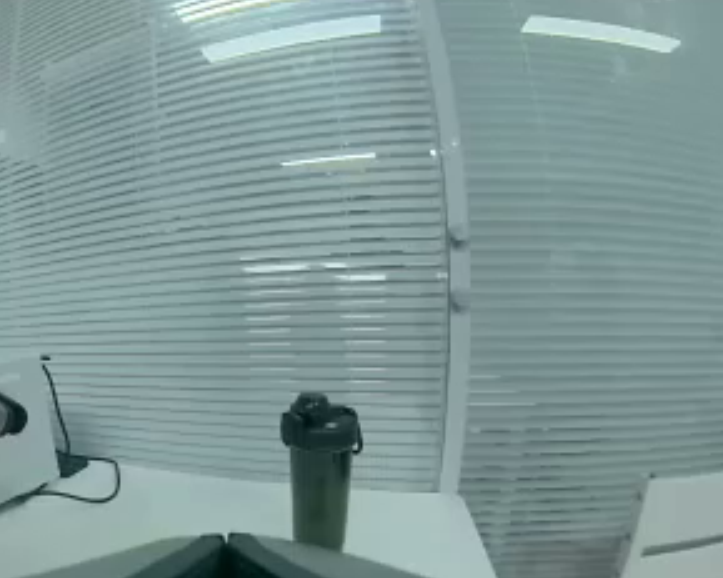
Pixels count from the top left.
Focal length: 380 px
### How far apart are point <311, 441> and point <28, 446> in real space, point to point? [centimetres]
47.8 cm

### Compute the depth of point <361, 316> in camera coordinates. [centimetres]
62.1 cm

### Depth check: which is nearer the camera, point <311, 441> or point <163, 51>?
point <311, 441>

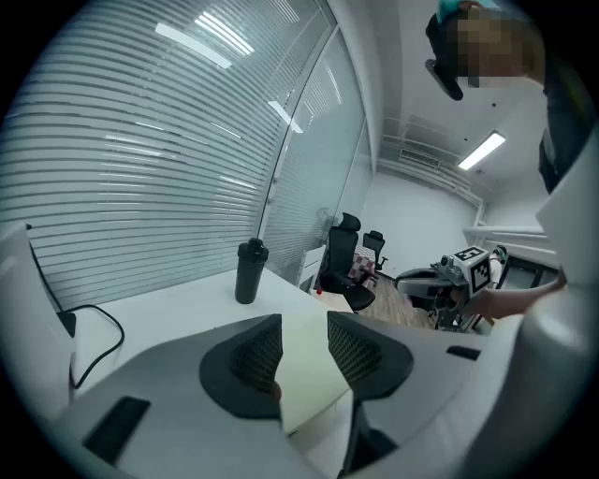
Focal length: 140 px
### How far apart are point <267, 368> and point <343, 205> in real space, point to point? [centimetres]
176.0 cm

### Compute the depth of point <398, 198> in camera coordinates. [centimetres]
285.9 cm

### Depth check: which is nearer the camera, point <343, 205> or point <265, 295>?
point <265, 295>

